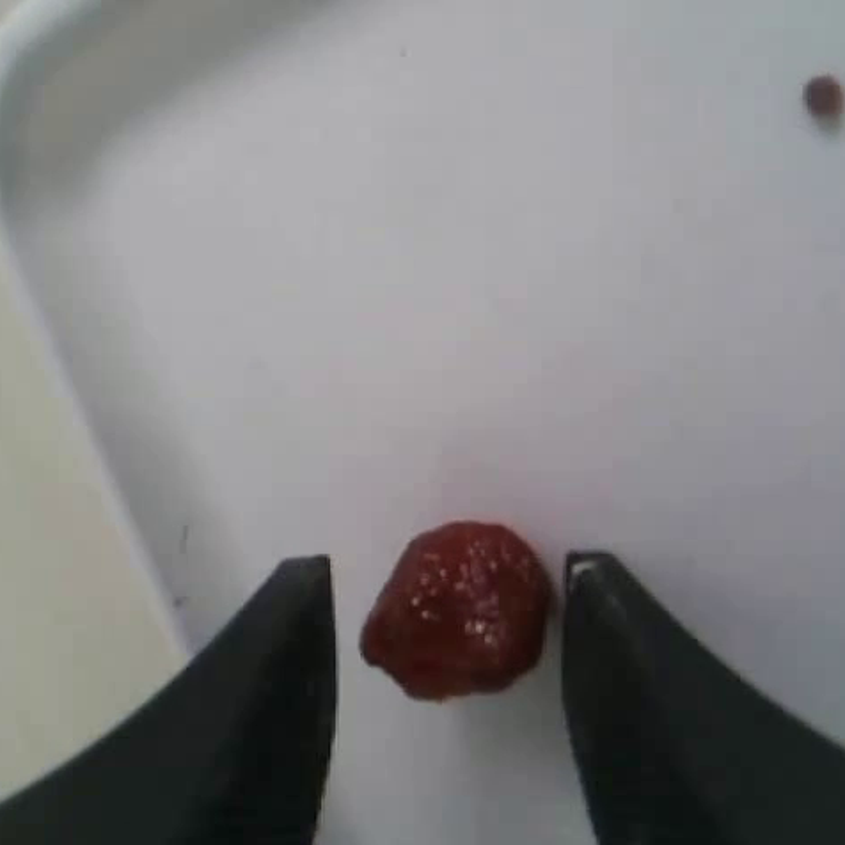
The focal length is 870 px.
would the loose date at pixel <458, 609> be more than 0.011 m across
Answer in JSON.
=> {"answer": true}
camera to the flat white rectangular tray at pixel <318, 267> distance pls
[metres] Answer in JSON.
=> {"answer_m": 0.130}
